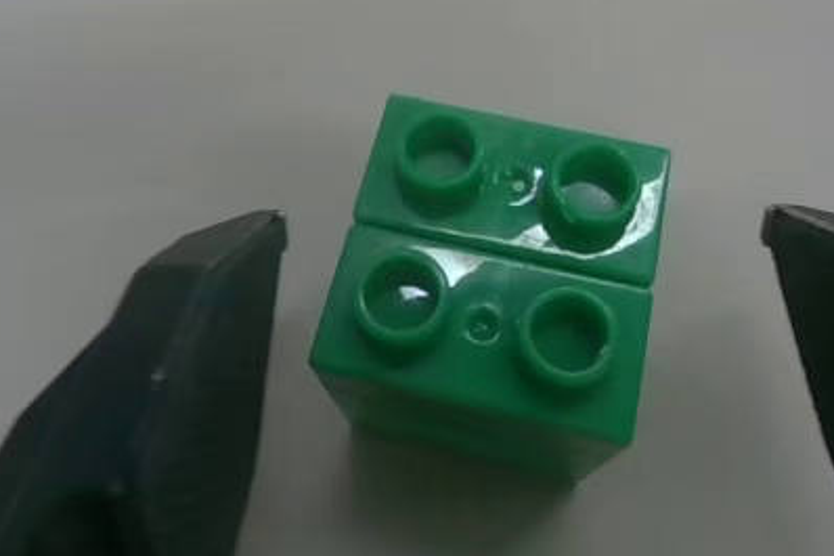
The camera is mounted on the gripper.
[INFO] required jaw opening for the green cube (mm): 32
